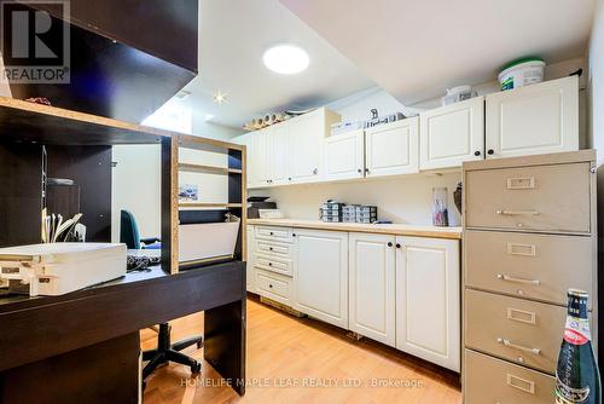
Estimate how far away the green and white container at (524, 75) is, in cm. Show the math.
Endpoints: (497, 77), (545, 66)
Real size ≈ 32.1 cm
Size in the image = √((545 − 497)² + (77 − 66)²) = 49 px
Focal length ≈ 250 px
Distance from the camera = focal length × real size / size in the image = 250 × 32.1 / 49 = 163.8 cm
